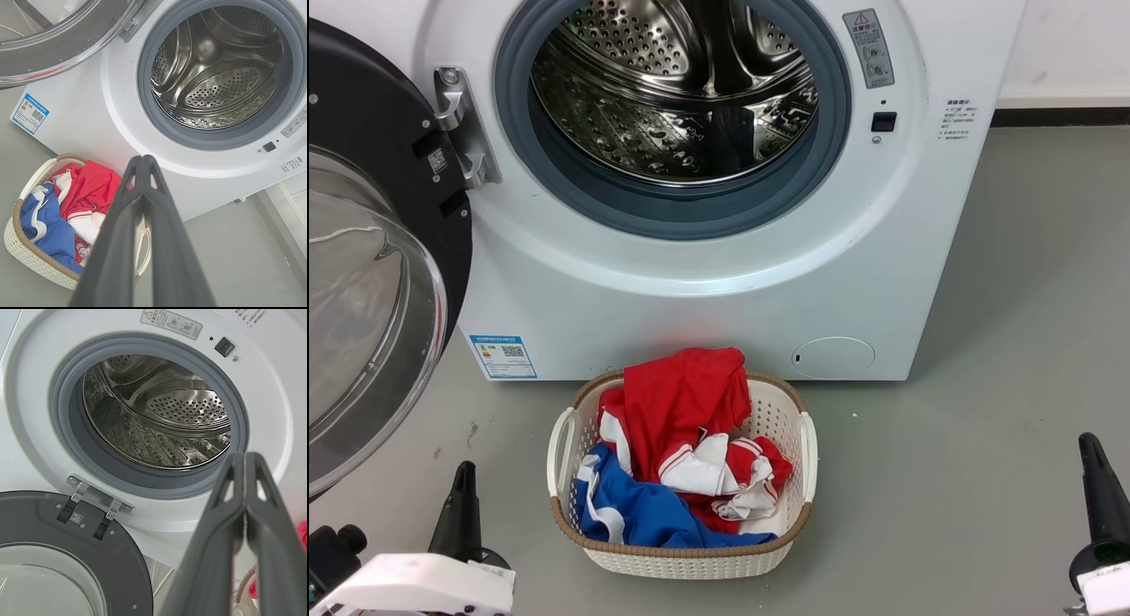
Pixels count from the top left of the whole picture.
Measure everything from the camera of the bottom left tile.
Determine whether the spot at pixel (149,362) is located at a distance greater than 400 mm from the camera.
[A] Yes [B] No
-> A
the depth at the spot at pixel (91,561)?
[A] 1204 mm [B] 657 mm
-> B
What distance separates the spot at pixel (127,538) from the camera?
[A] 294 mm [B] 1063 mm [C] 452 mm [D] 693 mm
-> D
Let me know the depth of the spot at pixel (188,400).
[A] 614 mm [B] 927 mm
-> B
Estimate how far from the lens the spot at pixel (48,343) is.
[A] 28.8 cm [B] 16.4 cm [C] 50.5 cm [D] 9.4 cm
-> C
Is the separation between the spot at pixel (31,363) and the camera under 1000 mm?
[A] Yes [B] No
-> A
